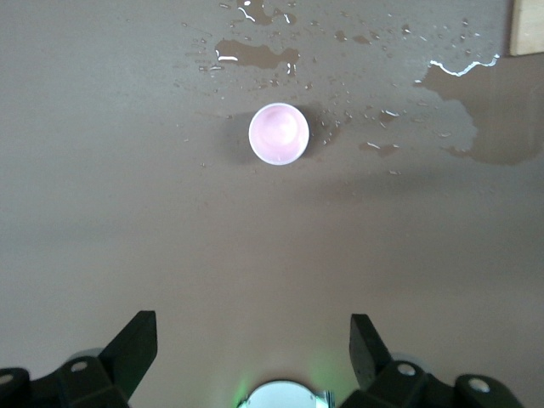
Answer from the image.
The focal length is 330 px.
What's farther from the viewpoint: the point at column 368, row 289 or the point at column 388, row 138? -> point at column 368, row 289
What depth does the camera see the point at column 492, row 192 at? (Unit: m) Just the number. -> 0.528
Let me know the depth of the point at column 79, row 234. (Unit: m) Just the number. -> 0.558
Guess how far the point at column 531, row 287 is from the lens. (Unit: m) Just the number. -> 0.586
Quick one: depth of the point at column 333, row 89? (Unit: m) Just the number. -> 0.479
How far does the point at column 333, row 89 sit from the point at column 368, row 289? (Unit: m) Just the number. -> 0.348
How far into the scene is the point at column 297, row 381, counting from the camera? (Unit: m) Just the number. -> 0.663
